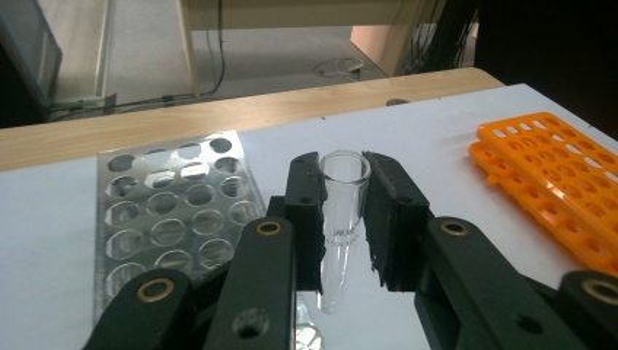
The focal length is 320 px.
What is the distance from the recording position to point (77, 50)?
5.841ft

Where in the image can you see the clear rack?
(175, 212)

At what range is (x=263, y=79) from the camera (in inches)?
66.98

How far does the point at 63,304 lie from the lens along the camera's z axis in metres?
0.224

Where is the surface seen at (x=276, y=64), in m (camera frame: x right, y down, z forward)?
(-0.190, -0.639, 1.832)

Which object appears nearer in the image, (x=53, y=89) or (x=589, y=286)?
(x=589, y=286)

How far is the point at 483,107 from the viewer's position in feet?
1.559

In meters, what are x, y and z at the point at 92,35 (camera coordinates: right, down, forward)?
(-1.328, -0.856, 1.924)

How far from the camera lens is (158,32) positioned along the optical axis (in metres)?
2.044

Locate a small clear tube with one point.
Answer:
(340, 225)

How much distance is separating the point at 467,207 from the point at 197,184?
0.883 ft

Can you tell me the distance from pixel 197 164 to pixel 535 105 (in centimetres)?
52.7

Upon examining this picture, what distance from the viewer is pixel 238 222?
20.1 centimetres

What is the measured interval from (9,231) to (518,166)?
469 mm

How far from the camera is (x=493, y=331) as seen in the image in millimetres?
47

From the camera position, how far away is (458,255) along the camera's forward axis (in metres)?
0.063

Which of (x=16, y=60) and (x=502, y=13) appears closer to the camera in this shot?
(x=16, y=60)

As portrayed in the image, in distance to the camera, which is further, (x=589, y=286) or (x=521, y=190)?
(x=521, y=190)

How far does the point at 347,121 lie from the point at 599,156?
0.914ft
